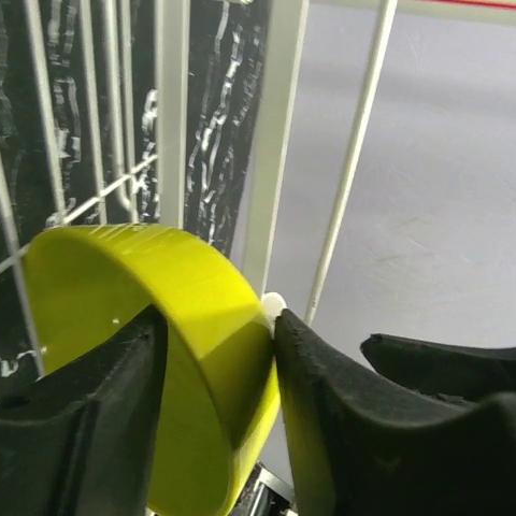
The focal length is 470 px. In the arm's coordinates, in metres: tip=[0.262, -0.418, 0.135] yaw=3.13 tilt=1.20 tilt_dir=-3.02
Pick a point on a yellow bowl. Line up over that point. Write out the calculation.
Yellow bowl: at (74, 262)
Where the gripper would land: (70, 272)
Error right in the image ≈ 0.003 m
Error up in the image ≈ 0.002 m
Image right, in the arm's axes = (cos(yaw), sin(yaw)) = (cos(3.13), sin(3.13)) = (-1.000, 0.012)
Image up, in the arm's axes = (-sin(yaw), cos(yaw)) = (-0.012, -1.000)
Move = error right × image right + error up × image up = 0.003 × (-1.000, 0.012) + 0.002 × (-0.012, -1.000) = (-0.003, -0.002) m
Goal = tip + move = (0.262, -0.418) + (-0.003, -0.002) = (0.259, -0.420) m
Length of the move = √((-0.003)² + (-0.002)²) = 0.004 m
Lined up already (within 0.02 m)? 0.004 < 0.02, so yes
